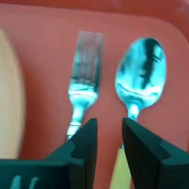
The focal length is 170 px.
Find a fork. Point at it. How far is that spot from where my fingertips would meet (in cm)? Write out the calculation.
Where the fingertips would meet: pixel (109, 124), depth ≈ 10.9 cm
Fork: pixel (84, 79), depth ≈ 14.8 cm
Forward = object depth - fingertip depth = 14.8 - 10.9 = 3.9 cm
Right of the fingertips ≈ -1.8 cm
Down from the fingertips ≈ -3.3 cm
Straight-line distance = sqrt(forward^2 + right^2 + down^2) = sqrt(3.9^2 + (-1.8)^2 + (-3.3)^2) = 5.4 cm
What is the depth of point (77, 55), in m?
0.154
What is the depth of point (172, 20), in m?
0.153
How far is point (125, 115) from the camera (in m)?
0.141
